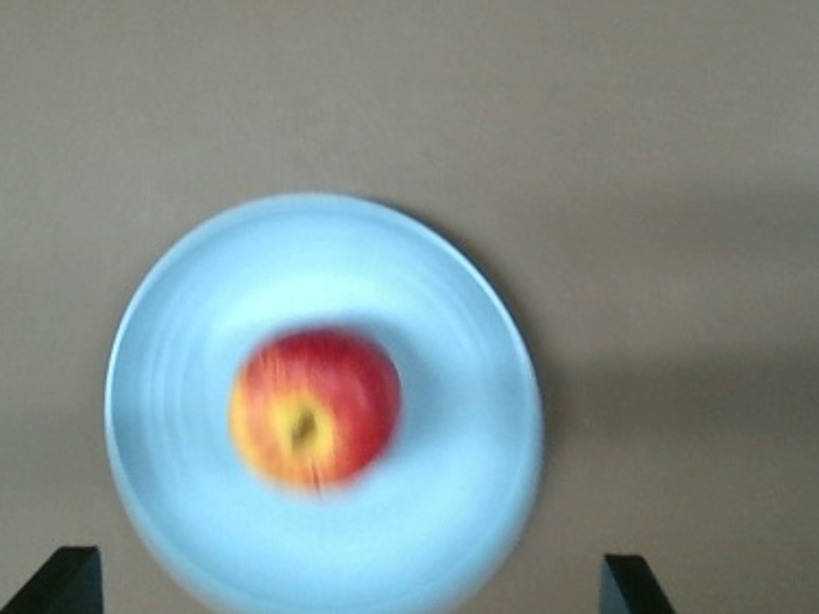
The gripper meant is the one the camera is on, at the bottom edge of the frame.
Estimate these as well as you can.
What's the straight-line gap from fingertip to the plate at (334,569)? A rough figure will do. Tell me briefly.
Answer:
Estimated at 25 cm.
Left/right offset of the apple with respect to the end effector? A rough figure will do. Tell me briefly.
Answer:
Best guess: 3 cm to the left.
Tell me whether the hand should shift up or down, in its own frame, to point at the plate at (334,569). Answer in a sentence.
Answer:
Move the gripper down.
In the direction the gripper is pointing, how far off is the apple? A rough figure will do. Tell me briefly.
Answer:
Looks like 17 cm.
